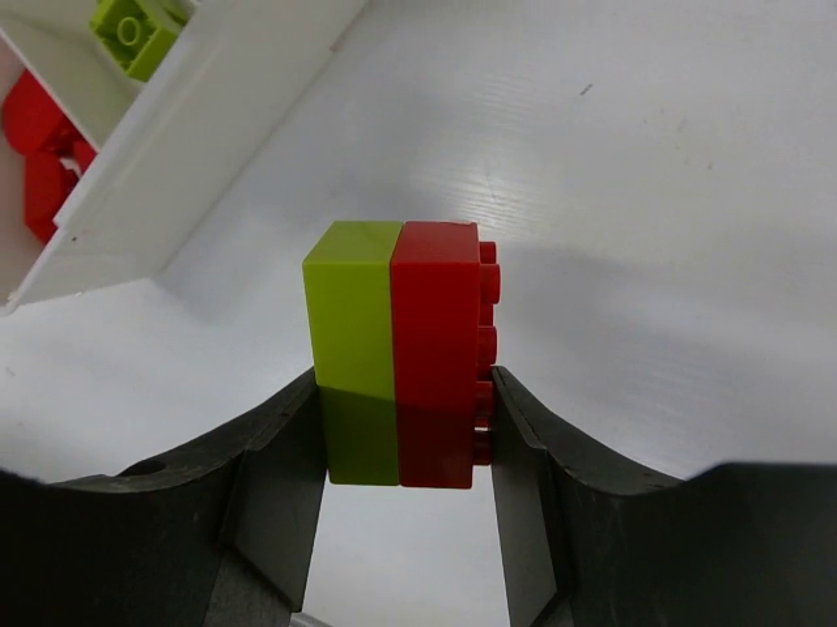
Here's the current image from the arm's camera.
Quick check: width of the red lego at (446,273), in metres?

0.024m

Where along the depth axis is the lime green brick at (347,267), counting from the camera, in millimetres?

109mm

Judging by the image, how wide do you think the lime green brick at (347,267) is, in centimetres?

1.8cm

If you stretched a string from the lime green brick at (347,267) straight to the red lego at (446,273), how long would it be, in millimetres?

21mm

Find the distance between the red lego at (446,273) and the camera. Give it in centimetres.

10.8cm

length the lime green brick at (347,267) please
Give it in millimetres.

68mm

